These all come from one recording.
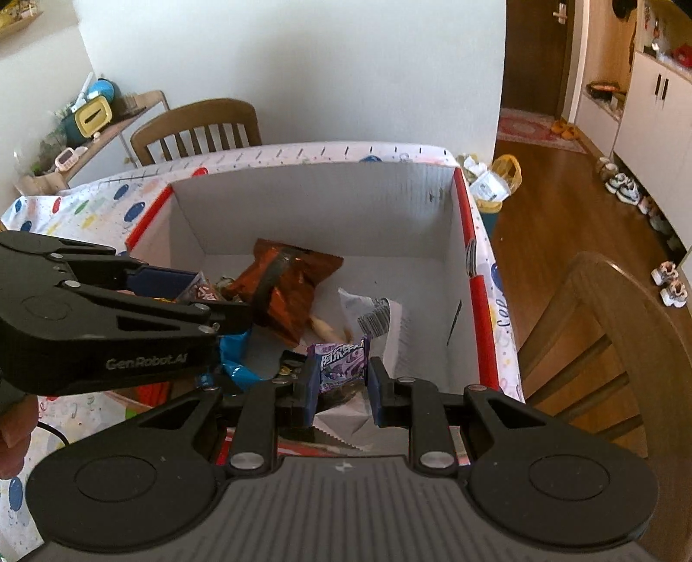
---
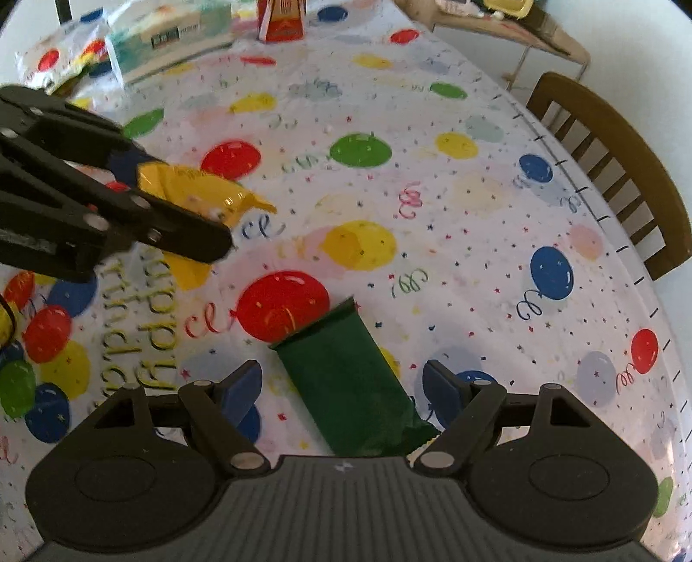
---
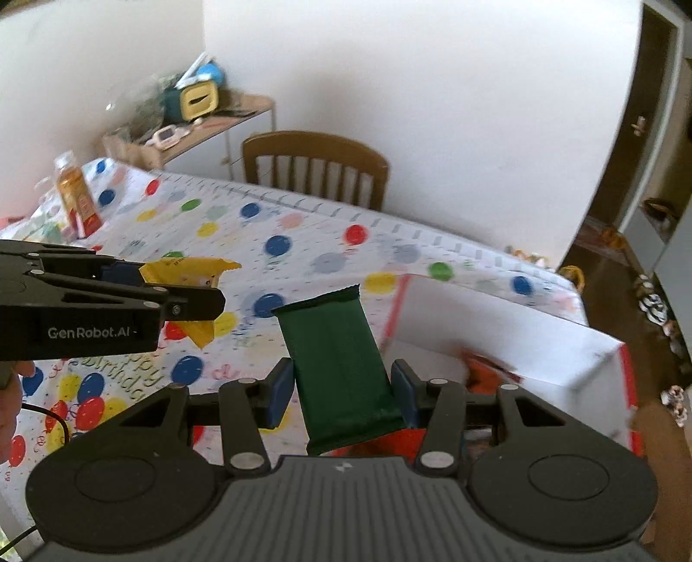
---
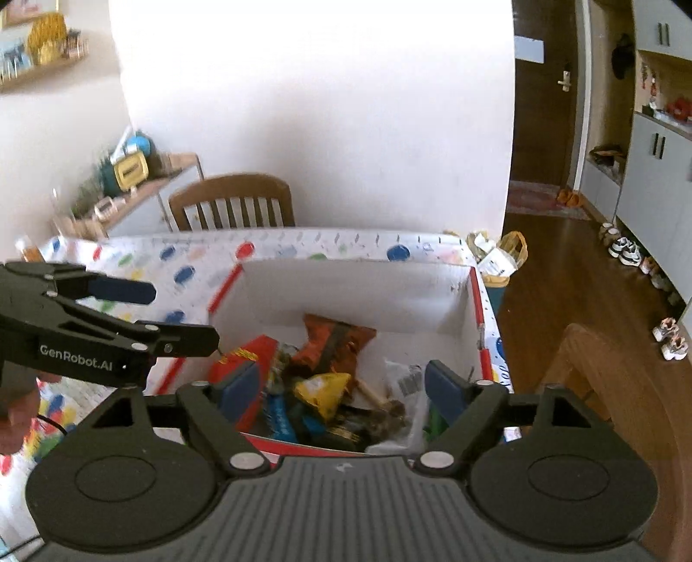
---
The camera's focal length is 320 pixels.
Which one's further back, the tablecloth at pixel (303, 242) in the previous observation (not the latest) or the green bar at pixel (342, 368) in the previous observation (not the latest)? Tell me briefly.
Probably the tablecloth.

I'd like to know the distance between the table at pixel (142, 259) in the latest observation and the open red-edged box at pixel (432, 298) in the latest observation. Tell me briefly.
Approximately 628 mm.

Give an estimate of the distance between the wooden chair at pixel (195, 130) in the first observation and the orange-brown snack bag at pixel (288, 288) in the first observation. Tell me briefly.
Estimated: 809 mm.

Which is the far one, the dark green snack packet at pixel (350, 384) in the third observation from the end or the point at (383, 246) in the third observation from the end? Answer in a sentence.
The more distant is the point at (383, 246) in the third observation from the end.

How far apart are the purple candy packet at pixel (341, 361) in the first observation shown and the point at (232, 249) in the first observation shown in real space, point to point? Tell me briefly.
247 mm or so.

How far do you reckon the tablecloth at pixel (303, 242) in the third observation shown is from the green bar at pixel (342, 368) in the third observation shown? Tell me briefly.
Estimated: 397 mm.

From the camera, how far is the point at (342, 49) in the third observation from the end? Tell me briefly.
Roughly 330 mm.

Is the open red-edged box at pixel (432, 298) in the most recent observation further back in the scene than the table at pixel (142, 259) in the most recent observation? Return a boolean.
False

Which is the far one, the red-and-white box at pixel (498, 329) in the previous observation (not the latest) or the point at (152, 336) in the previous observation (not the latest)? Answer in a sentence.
The red-and-white box at pixel (498, 329) in the previous observation (not the latest) is more distant.

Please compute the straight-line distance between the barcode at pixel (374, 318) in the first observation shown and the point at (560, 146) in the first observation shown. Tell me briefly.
About 2449 mm.

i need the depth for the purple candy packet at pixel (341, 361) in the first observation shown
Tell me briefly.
Roughly 138 mm.

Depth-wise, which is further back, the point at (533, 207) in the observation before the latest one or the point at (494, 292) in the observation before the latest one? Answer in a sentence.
The point at (533, 207) in the observation before the latest one is further away.

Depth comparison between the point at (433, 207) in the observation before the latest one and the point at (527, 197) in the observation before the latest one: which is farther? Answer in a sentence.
The point at (433, 207) in the observation before the latest one, it's more distant.

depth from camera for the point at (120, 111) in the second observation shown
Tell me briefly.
Close to 246 mm.

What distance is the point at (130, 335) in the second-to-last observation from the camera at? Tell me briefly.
Somewhere near 112 mm.

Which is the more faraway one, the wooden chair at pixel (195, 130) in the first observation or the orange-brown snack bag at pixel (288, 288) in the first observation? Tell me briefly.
The wooden chair, I'd say.

